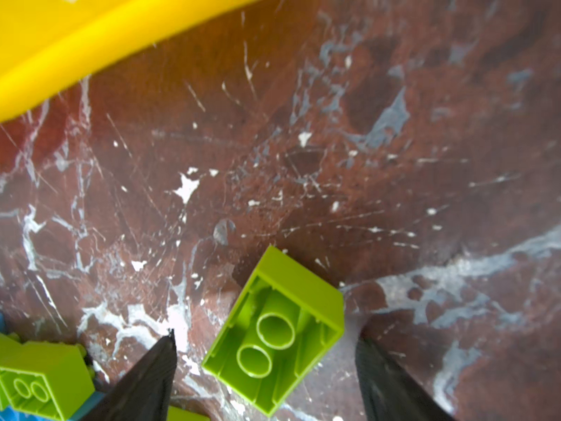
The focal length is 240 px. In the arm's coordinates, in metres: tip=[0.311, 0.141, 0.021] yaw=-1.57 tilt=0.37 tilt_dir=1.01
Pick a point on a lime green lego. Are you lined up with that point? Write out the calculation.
Lime green lego: pixel (284, 325)
Going straight down, the gripper lands at: (260, 347)
Offset right in the picture ≈ 0.010 m
Offset up in the picture ≈ 0.015 m
Picture right, in the arm's axes = (cos(yaw), sin(yaw)) = (cos(-1.57), sin(-1.57)) = (0.001, -1.000)
Picture up, in the arm's axes = (-sin(yaw), cos(yaw)) = (1.000, 0.001)
Move = offset right * picture right + offset up * picture up = 0.010 * (0.001, -1.000) + 0.015 * (1.000, 0.001) = (0.015, -0.010) m
Target = tip + move = (0.311, 0.141) + (0.015, -0.010) = (0.326, 0.131) m
Distance to move = sqrt(0.015^2 + (-0.010)^2) = 0.018 m
Lined up (within 0.02 m)? 0.018 < 0.02, so yes
